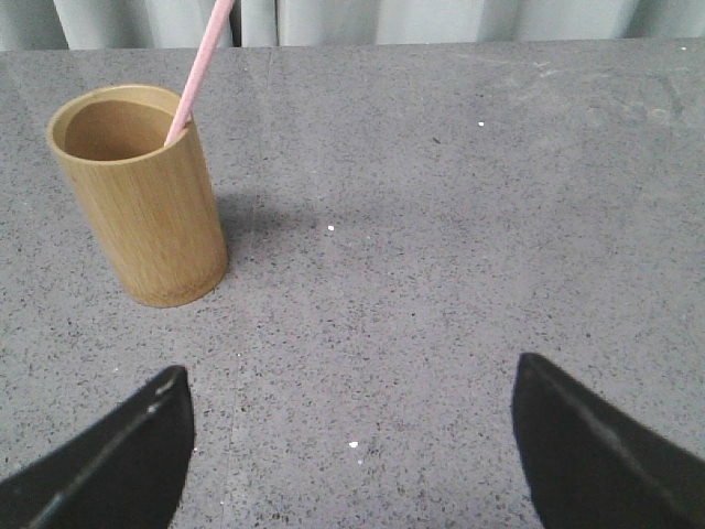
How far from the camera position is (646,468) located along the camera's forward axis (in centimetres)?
7.1

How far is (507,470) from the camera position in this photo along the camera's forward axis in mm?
310

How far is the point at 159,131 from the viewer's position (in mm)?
351

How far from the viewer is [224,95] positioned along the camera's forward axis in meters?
0.566

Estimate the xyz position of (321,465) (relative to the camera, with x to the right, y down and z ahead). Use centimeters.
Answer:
(-1.6, 12.2, 31.0)

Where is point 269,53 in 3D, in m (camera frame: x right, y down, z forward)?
(-0.091, -0.227, 0.624)

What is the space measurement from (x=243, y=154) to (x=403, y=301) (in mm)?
216

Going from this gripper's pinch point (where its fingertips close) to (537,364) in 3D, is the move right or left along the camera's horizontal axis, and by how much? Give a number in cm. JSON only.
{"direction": "right", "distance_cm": 3.4}

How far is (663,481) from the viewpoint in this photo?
6.8cm

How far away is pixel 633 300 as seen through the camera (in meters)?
0.390

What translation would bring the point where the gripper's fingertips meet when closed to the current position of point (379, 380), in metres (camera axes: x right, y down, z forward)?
(0.017, 0.050, 0.230)

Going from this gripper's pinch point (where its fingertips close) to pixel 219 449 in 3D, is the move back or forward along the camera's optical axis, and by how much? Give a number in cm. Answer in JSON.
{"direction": "forward", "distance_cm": 20.0}

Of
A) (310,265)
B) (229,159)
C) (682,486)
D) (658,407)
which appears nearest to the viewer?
(682,486)

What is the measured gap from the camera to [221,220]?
1.453 ft

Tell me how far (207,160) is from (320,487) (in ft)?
1.014

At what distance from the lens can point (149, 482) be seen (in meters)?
0.090

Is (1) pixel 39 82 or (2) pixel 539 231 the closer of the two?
(2) pixel 539 231

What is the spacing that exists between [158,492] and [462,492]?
0.808 ft

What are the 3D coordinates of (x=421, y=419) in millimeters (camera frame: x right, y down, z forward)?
(44, 101, 329)

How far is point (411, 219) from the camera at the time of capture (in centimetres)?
44.5

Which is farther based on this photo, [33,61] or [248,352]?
[33,61]

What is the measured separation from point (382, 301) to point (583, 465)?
0.304 meters

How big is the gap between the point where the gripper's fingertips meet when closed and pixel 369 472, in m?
0.213

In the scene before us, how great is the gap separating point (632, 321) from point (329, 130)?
31.0 centimetres

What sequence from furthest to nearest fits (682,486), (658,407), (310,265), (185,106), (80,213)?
(80,213), (310,265), (658,407), (185,106), (682,486)

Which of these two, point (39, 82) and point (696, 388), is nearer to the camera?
point (696, 388)

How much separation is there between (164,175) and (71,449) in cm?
24.3
